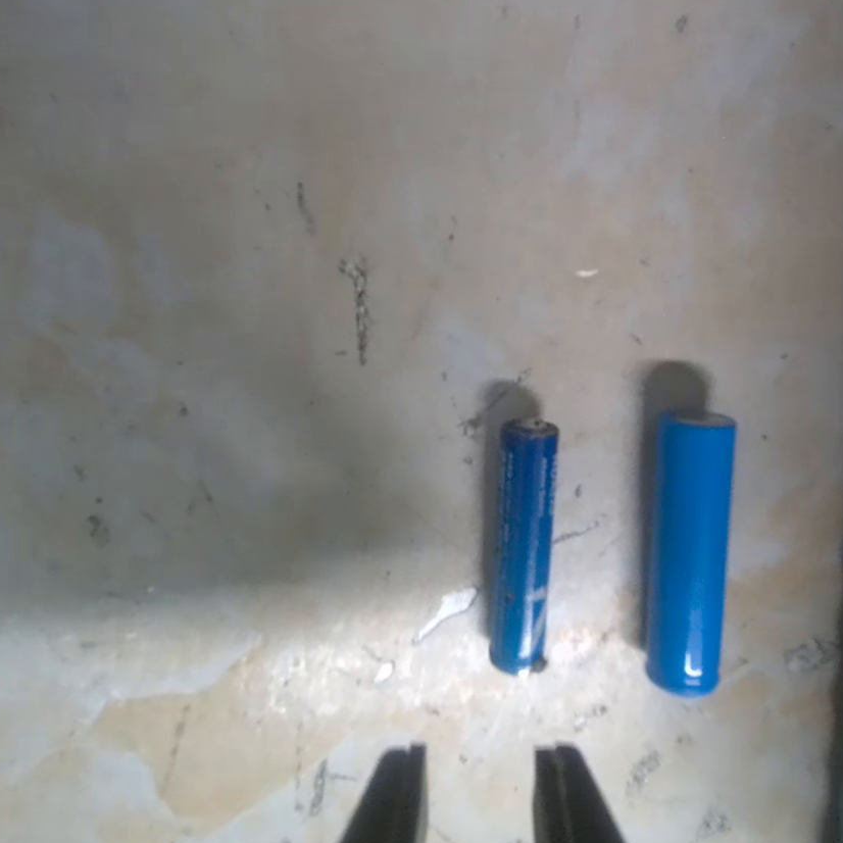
Measure the thicker blue battery near column 696, row 438 for me, longest side.
1: 1.9 inches
2: 3.6 inches
1
Checking: how far is the thicker blue battery near column 696, row 438 from my camera right now?
1: 4.7 inches
2: 2.2 inches
3: 20.9 inches
4: 9.9 inches
1
How wide is the thicker blue battery near column 696, row 438 from the gripper's point of view?
0.5 inches
